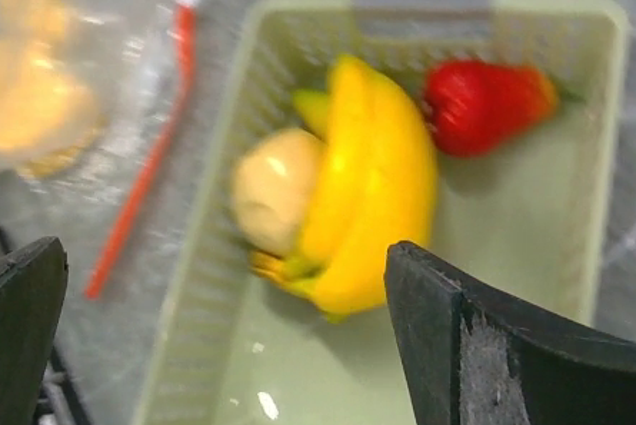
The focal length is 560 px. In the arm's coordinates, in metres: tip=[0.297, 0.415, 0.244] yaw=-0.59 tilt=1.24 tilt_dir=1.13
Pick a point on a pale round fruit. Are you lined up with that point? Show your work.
Pale round fruit: at (275, 178)
Going straight down, the gripper lands at: (396, 319)
Offset right in the picture ≈ -0.049 m
Offset up in the picture ≈ 0.075 m
Picture right, in the arm's axes = (cos(yaw), sin(yaw)) = (cos(-0.59), sin(-0.59)) = (0.831, -0.556)
Picture up, in the arm's axes = (-sin(yaw), cos(yaw)) = (0.556, 0.831)
Move = offset right × picture right + offset up × picture up = -0.049 × (0.831, -0.556) + 0.075 × (0.556, 0.831) = (0.001, 0.090) m
Goal = tip + move = (0.297, 0.415) + (0.001, 0.090) = (0.298, 0.505) m
Length of the move = √(0.001² + 0.090²) = 0.090 m
Lined up (within 0.02 m)? 0.090 ≥ 0.02, so no
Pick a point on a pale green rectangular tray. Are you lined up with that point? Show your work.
Pale green rectangular tray: at (275, 404)
Going straight down, the gripper lands at: (396, 319)
Offset right in the picture ≈ -0.082 m
Offset up in the picture ≈ -0.051 m
Picture right, in the arm's axes = (cos(yaw), sin(yaw)) = (cos(-0.59), sin(-0.59)) = (0.831, -0.556)
Picture up, in the arm's axes = (-sin(yaw), cos(yaw)) = (0.556, 0.831)
Move = offset right × picture right + offset up × picture up = -0.082 × (0.831, -0.556) + (-0.051) × (0.556, 0.831) = (-0.096, 0.003) m
Goal = tip + move = (0.297, 0.415) + (-0.096, 0.003) = (0.201, 0.418) m
Length of the move = √((-0.096)² + 0.003²) = 0.096 m
Lined up (within 0.02 m)? 0.096 ≥ 0.02, so no
